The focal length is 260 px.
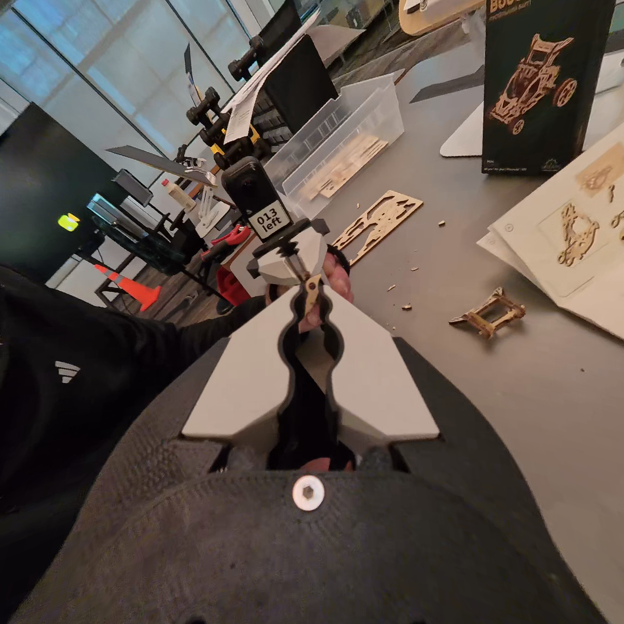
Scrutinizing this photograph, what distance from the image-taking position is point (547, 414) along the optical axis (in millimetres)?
192

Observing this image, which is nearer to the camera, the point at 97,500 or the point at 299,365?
the point at 97,500

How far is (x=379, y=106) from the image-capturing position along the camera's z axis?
1.626 ft

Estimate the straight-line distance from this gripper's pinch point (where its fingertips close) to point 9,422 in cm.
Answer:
30.4

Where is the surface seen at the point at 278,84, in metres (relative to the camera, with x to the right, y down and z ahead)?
(-0.080, -0.548, 0.632)

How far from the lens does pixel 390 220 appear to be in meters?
0.413

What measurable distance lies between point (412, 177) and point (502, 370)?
35.9 cm

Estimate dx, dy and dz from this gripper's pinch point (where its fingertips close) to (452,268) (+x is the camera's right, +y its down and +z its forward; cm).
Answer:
(16.3, -3.6, 15.2)

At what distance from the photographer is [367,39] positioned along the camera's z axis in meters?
4.183

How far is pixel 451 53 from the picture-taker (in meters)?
0.618

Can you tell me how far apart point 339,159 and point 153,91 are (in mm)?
5071

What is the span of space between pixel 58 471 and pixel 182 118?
5.375 m

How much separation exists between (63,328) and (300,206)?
436 millimetres

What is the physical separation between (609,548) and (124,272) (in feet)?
17.644

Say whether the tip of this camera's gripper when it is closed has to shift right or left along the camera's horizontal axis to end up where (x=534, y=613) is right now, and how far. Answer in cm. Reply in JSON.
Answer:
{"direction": "right", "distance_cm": 3.1}

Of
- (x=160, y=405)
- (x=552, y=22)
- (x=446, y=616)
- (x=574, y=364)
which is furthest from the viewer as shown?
(x=552, y=22)

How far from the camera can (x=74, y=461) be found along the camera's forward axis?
263 mm

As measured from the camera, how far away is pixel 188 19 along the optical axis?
3726mm

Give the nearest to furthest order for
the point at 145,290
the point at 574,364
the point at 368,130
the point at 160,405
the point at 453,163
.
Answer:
1. the point at 160,405
2. the point at 574,364
3. the point at 453,163
4. the point at 368,130
5. the point at 145,290

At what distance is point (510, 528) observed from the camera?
0.158 ft

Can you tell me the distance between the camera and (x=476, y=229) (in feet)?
1.029

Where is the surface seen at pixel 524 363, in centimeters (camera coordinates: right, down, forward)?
(17.6, 4.3, 21.6)

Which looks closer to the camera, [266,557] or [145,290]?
[266,557]

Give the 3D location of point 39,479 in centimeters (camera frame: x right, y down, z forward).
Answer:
(-24.5, 15.0, 23.6)

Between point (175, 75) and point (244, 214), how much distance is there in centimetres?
535.2

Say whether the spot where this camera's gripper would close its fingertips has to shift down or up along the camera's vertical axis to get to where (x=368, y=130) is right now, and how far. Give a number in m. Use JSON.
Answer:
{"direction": "up", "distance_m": 0.344}
